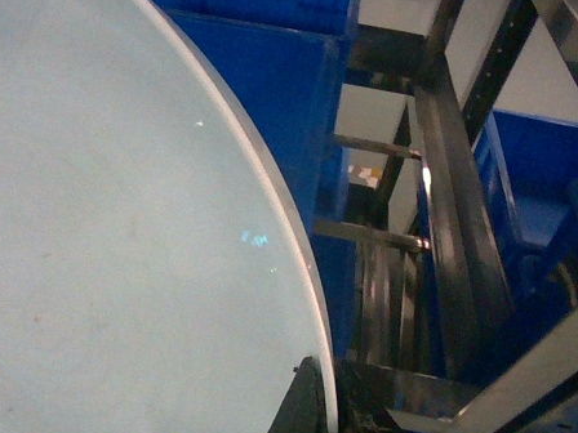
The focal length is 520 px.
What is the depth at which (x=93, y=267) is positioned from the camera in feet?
0.386

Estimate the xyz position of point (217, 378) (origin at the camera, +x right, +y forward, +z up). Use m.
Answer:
(-0.016, 0.110, -0.035)

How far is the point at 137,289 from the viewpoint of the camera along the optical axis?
11.4 cm

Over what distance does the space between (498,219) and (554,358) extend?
67.8 cm

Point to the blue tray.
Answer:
(243, 79)

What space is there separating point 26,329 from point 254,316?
7.5cm

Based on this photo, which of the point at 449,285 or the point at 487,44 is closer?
the point at 449,285

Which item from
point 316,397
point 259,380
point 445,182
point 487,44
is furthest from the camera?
point 487,44

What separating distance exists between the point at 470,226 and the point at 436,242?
46mm

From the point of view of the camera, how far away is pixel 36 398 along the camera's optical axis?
14.6cm

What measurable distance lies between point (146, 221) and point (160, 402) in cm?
4.7

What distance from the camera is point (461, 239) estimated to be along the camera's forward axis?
608mm

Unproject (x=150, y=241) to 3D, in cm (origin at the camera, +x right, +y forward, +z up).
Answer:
(-2.9, 10.9, -0.5)

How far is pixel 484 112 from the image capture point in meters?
0.983

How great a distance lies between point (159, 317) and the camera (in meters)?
0.114

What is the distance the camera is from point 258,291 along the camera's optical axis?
9.6cm

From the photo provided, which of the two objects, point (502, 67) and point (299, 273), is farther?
point (502, 67)

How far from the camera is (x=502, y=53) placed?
90.7cm
